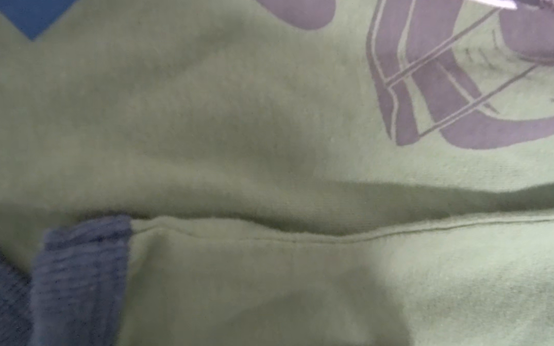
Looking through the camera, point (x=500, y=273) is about 10.0 centimeters away.
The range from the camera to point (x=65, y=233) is 7.9 centimeters.
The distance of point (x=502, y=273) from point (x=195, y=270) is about 8.7 centimeters.
